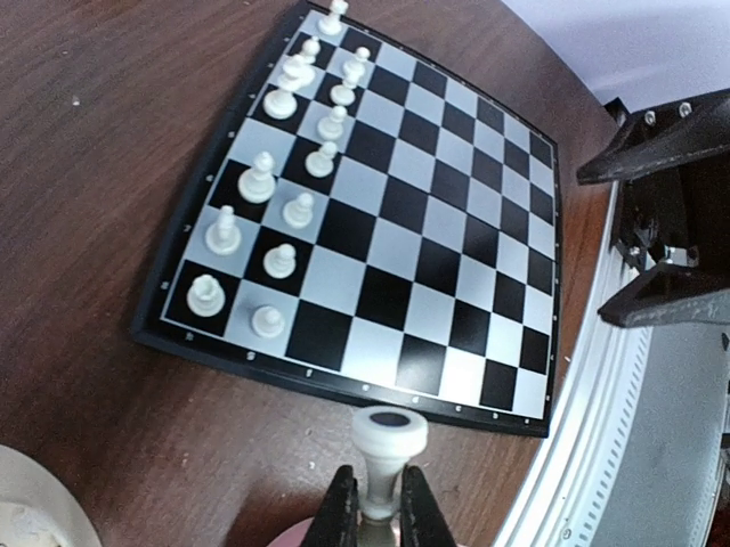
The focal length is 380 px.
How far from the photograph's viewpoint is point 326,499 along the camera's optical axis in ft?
0.247

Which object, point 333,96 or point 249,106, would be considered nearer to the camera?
point 249,106

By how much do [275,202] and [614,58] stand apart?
0.542 meters

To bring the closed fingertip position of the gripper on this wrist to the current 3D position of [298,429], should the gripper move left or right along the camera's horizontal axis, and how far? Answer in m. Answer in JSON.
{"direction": "left", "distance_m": 0.043}

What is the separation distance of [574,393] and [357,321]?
0.698ft

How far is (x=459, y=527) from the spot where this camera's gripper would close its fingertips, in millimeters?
179

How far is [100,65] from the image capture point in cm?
18.6

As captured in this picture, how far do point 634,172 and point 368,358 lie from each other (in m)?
0.156

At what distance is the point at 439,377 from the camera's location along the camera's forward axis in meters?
0.221

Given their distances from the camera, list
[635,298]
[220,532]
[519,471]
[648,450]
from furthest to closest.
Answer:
[648,450]
[519,471]
[220,532]
[635,298]

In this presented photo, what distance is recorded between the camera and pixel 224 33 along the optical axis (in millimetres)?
231

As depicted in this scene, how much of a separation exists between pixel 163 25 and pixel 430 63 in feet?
0.718

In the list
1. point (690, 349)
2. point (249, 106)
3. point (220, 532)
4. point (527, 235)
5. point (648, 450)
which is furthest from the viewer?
point (690, 349)

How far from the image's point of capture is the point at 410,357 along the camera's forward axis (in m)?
0.216

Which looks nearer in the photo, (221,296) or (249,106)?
(221,296)

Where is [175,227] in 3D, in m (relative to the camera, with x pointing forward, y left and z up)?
(0.177, 0.102, 0.029)

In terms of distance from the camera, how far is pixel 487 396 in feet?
0.766

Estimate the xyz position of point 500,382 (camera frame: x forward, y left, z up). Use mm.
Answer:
(240, -83, -65)

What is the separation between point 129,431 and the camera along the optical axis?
0.158 metres

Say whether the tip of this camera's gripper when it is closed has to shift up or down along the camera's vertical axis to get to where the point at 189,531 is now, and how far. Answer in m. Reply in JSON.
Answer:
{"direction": "down", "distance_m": 0.077}

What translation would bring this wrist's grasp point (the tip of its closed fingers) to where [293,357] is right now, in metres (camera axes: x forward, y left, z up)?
(0.095, 0.042, 0.016)

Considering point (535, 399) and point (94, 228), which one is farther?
point (535, 399)

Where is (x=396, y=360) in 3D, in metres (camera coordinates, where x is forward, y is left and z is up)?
(0.212, -0.012, -0.043)

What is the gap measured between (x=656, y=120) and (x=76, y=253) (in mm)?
297

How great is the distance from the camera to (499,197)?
280 mm

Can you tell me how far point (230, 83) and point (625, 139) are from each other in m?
0.237

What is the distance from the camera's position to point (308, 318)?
7.72 inches
